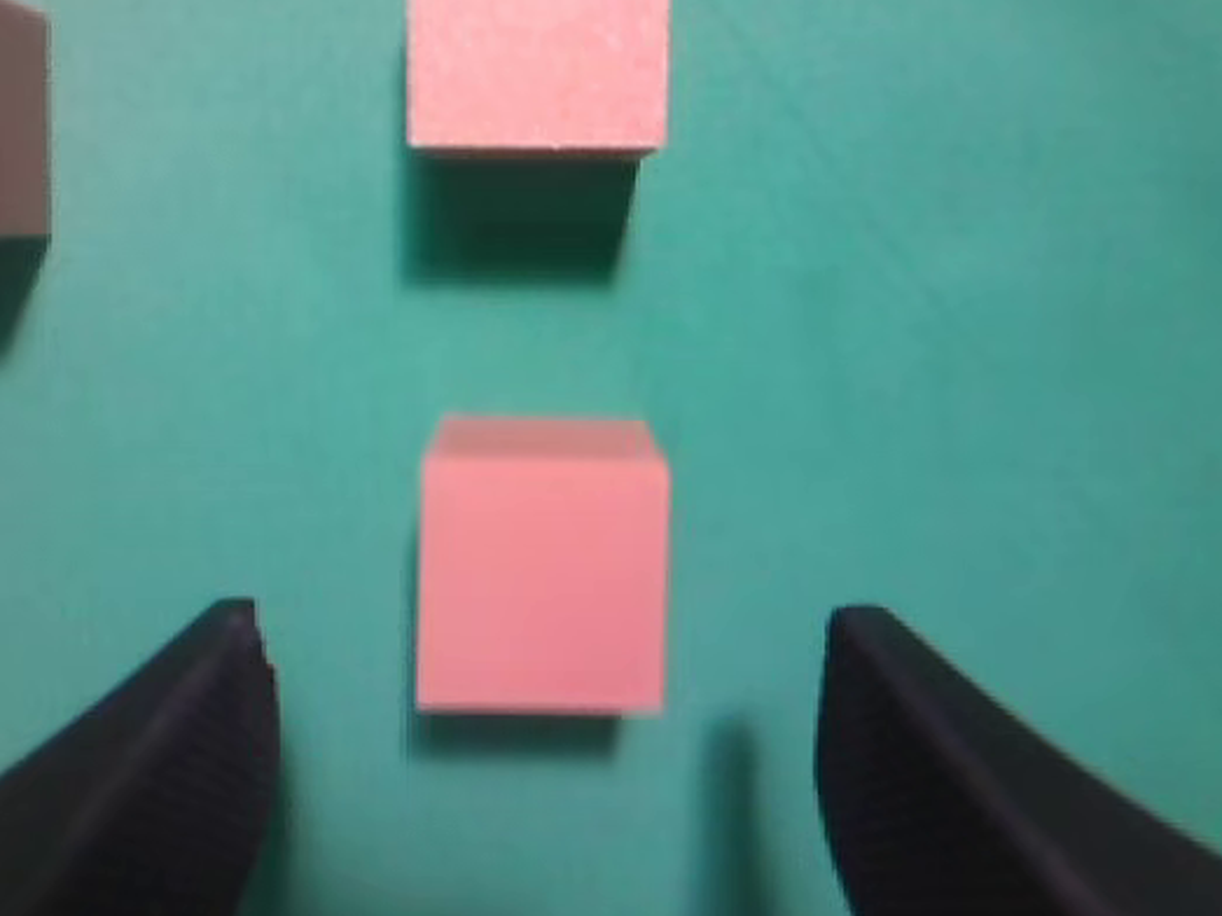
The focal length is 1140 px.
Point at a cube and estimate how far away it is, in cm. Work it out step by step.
Position in the image: (543, 510)
Edges: (421, 564), (667, 569)
Span in the image = √((667 - 421)² + (569 - 564)²) = 246 px
True span ≈ 2.9 cm
Distance = focal length × true span / span in the image = 1140 × 2.9 / 246 = 13.4 cm
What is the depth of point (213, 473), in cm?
16.2
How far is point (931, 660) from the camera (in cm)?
10.2
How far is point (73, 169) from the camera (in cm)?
15.8
